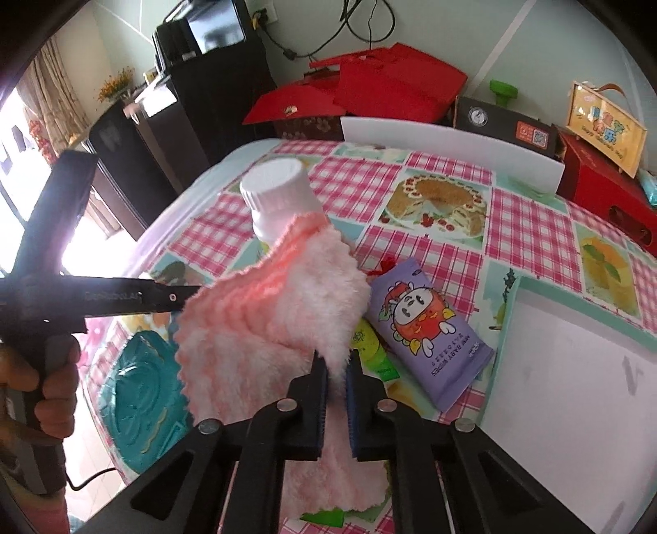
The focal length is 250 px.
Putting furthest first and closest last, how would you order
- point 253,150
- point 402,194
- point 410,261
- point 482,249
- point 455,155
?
point 253,150, point 455,155, point 402,194, point 482,249, point 410,261

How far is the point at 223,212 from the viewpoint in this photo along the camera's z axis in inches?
12.90

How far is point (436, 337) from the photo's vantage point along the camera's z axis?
0.162 metres

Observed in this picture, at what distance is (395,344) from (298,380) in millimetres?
85

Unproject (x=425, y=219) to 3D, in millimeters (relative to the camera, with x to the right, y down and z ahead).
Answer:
(98, -74, 250)

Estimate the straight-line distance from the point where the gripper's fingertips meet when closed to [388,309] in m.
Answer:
0.059

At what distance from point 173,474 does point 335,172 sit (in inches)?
14.14

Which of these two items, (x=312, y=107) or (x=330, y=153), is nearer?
(x=330, y=153)

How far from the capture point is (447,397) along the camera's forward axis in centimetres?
14.8

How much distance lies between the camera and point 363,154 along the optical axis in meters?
0.344

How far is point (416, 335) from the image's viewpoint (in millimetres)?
163

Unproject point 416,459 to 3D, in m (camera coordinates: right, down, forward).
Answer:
(0.022, 0.044, 0.052)

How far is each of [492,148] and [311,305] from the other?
1.264 ft

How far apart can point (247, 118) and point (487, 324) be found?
690 millimetres

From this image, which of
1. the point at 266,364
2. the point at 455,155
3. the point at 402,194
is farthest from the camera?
the point at 455,155

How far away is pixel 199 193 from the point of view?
0.381 meters

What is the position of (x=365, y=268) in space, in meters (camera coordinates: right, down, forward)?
(0.030, -0.020, 0.232)

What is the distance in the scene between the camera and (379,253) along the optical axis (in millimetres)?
239

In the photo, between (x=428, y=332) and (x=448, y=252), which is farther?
(x=448, y=252)

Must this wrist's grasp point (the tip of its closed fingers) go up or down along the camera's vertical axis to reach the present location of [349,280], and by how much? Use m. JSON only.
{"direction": "up", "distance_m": 0.042}

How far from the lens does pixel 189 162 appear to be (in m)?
0.675

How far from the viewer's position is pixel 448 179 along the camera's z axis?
28.0cm

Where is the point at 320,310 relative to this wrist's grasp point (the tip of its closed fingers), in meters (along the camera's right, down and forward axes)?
(-0.007, -0.026, -0.007)

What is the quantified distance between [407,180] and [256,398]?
297 millimetres

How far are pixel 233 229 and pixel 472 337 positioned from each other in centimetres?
29.2

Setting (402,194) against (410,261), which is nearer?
(410,261)

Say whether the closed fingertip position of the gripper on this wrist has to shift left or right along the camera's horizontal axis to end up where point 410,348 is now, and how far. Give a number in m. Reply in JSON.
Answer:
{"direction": "right", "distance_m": 0.050}
